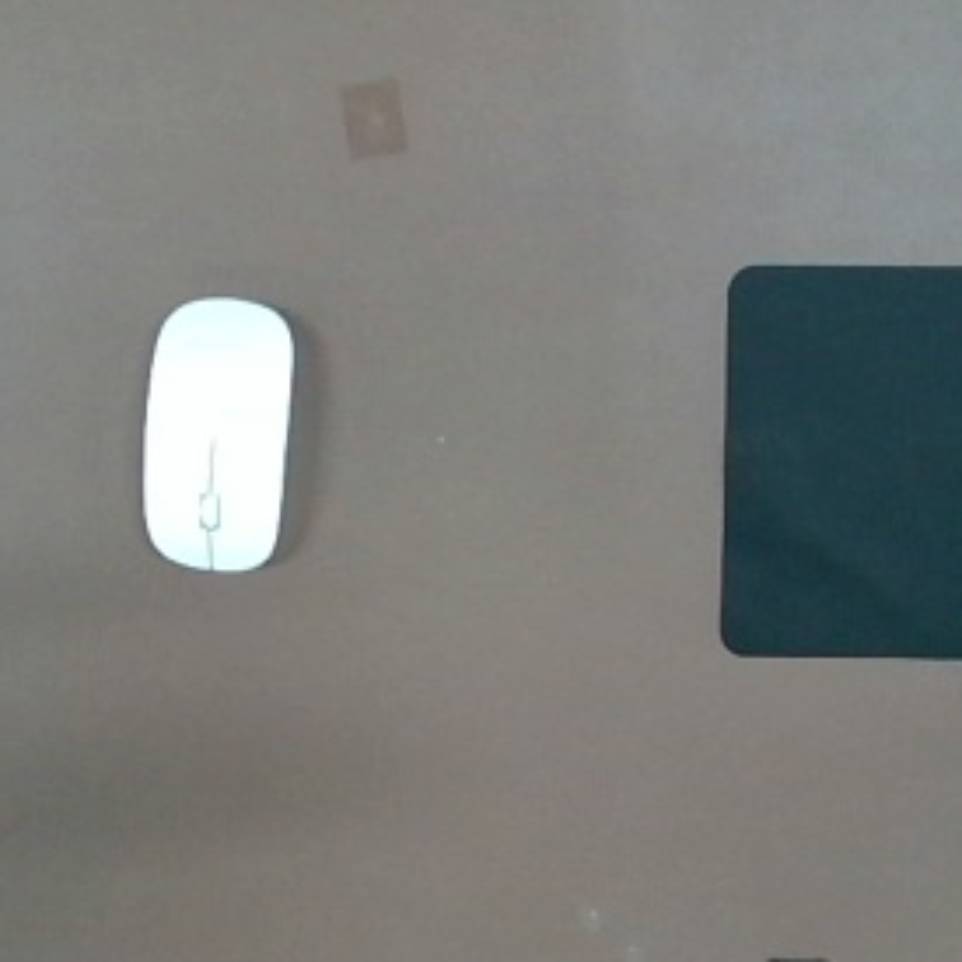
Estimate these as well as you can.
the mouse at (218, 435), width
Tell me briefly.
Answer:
The mouse at (218, 435): about 6.0 cm.
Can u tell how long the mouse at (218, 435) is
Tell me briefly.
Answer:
11.3 cm end to end.
